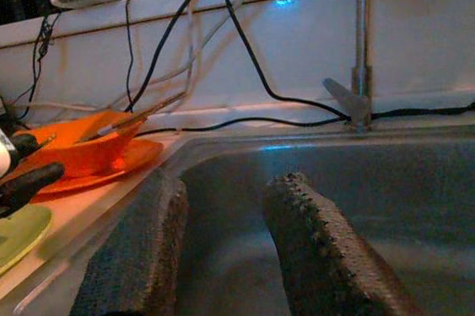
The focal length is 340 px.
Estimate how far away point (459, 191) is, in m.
0.420
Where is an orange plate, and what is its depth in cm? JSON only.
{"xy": [142, 151], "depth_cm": 50.1}
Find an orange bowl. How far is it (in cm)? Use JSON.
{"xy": [83, 159], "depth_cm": 42.8}
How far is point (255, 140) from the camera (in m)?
0.513
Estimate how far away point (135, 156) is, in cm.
49.1
